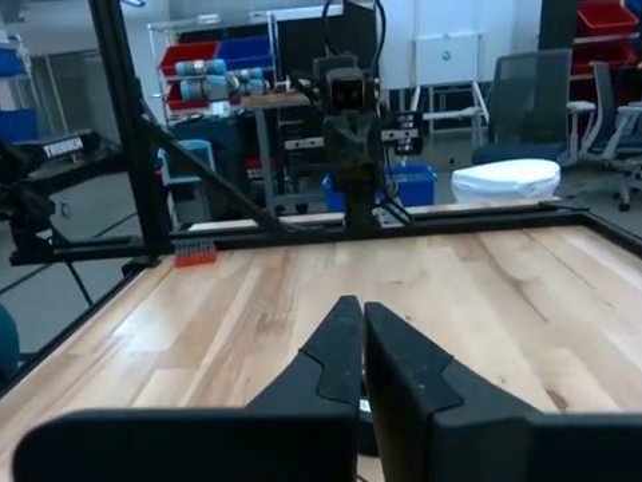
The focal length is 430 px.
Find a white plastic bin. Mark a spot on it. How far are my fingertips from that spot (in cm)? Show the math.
Where the fingertips would meet: pixel (363, 316), depth ≈ 10.9 cm
White plastic bin: pixel (523, 178), depth ≈ 171.8 cm
Forward = object depth - fingertip depth = 171.8 - 10.9 = 160.9 cm
Right of the fingertips ≈ 79.5 cm
Down from the fingertips ≈ -27.6 cm
Straight-line distance = √(forward² + right² + down²) = √(160.9² + 79.5² + (-27.6)²) = 181.6 cm
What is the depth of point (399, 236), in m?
0.730
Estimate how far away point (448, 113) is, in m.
4.860
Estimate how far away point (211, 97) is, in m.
2.522
